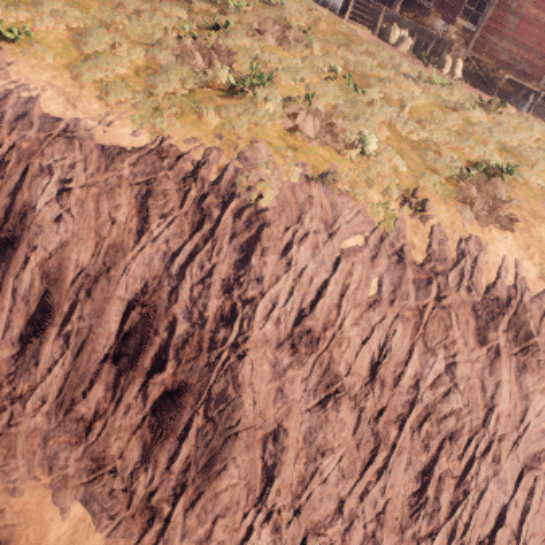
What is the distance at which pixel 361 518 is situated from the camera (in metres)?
7.74

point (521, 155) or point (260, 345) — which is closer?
point (260, 345)

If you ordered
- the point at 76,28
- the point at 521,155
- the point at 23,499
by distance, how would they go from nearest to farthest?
1. the point at 23,499
2. the point at 76,28
3. the point at 521,155

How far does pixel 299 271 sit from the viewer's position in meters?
8.35

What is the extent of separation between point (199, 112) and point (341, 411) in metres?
5.84

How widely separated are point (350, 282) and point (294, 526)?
12.9ft

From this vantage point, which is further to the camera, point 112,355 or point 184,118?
point 184,118

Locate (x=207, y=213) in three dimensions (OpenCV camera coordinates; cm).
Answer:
(-106, -91, 842)

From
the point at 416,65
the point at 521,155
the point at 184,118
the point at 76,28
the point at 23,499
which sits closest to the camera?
the point at 23,499

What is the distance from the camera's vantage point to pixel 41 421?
8059 mm

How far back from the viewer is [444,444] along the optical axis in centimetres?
793

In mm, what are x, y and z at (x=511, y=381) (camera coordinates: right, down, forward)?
(3864, 1786, 8256)

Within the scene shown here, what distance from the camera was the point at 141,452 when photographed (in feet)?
26.4

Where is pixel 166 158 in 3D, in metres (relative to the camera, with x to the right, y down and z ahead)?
(-1.78, -1.87, 8.85)

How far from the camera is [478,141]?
503 inches

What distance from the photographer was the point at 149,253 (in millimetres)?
8090

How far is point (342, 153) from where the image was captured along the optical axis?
989 cm

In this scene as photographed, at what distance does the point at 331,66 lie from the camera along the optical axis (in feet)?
44.3

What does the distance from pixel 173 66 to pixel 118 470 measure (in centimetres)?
772

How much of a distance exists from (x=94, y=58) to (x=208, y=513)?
8.64 meters

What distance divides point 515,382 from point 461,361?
94cm

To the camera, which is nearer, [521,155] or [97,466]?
[97,466]

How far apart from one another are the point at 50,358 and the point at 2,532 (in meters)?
2.61
